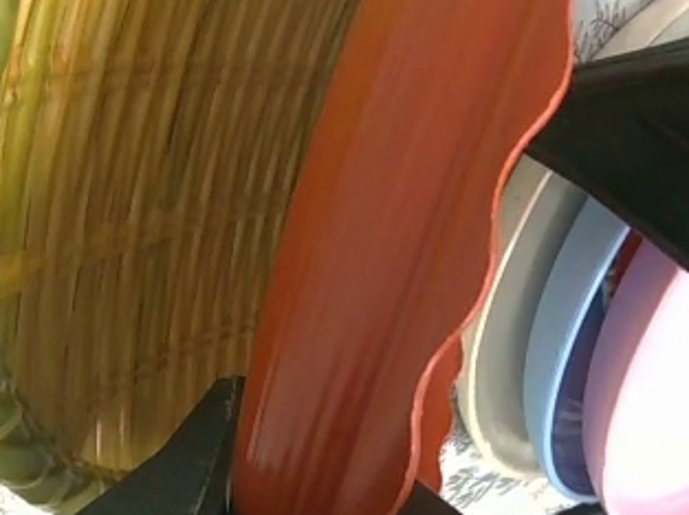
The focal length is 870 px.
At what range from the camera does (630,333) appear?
10.20 inches

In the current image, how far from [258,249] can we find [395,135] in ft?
0.316

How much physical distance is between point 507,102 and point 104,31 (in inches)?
2.39

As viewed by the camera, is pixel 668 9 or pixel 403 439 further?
pixel 668 9

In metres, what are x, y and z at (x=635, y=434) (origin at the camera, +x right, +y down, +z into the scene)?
(0.111, 0.068, 0.333)

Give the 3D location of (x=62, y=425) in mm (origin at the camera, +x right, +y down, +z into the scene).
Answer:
(-46, 27, 137)

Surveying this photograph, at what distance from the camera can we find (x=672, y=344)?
32.0 cm

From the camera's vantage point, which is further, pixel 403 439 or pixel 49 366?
pixel 49 366

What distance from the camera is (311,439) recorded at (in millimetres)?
81

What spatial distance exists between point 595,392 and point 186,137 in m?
0.177

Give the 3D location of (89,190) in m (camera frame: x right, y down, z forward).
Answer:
(-0.038, -0.010, 0.125)

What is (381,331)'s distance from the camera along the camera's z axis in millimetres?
77

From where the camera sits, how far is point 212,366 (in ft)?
0.555

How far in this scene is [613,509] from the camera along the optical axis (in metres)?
0.304

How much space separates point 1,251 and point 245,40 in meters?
0.058

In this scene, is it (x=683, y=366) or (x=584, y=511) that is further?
(x=584, y=511)

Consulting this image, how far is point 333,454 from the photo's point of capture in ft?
0.264

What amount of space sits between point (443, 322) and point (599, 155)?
0.157m

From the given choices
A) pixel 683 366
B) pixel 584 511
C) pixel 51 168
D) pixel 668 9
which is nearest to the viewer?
pixel 51 168

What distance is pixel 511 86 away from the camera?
0.243 feet

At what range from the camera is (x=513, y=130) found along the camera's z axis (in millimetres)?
74

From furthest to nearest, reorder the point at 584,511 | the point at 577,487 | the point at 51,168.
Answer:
the point at 584,511 → the point at 577,487 → the point at 51,168
